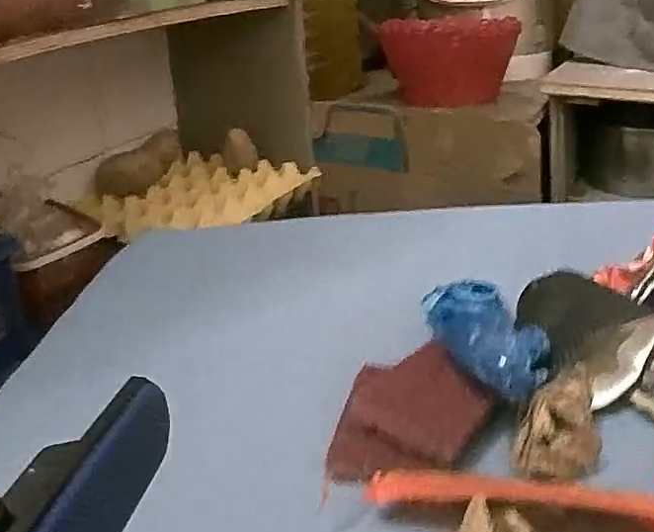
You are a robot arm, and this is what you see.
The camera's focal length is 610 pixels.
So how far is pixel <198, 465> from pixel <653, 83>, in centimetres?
about 82.9 centimetres

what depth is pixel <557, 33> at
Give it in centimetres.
about 102.6 centimetres

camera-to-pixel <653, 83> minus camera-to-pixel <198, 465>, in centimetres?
about 47.6 centimetres

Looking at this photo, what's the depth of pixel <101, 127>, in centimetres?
about 88.7 centimetres

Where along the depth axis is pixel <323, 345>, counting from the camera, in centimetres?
about 40.9 centimetres

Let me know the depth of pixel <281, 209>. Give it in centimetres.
about 85.6 centimetres

